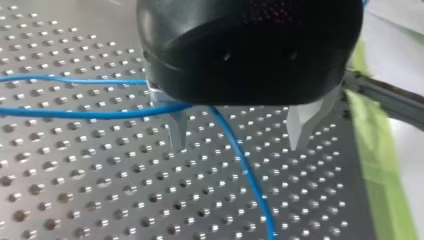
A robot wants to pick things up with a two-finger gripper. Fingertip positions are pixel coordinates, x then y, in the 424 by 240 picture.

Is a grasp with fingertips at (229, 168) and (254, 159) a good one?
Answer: Yes

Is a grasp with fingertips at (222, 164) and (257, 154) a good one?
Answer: Yes

